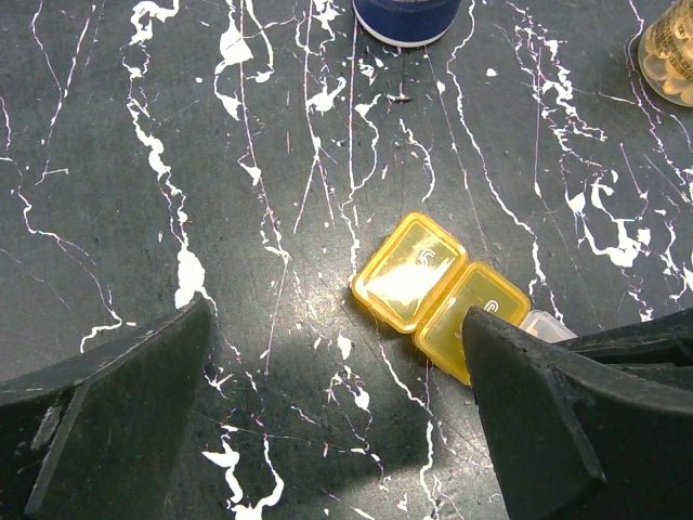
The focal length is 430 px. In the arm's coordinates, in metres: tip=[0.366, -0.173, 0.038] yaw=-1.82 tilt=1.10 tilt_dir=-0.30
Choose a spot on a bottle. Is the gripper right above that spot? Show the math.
Bottle: pixel (401, 22)
Going straight down, the gripper lands at: (328, 322)
Gap right in the image ≈ 0.029 m
Gap up in the image ≈ 0.129 m
Image right, in the arm's axes = (cos(yaw), sin(yaw)) = (cos(-1.82), sin(-1.82)) = (-0.247, -0.969)
Image up, in the arm's axes = (-sin(yaw), cos(yaw)) = (0.969, -0.247)
Move = gap right × image right + gap up × image up = 0.029 × (-0.247, -0.969) + 0.129 × (0.969, -0.247) = (0.118, -0.060) m
Goal = tip + move = (0.366, -0.173) + (0.118, -0.060) = (0.484, -0.233) m
Distance to move = √(0.118² + (-0.060)²) = 0.132 m
Lined up (within 0.02 m)? 0.132 ≥ 0.02, so no
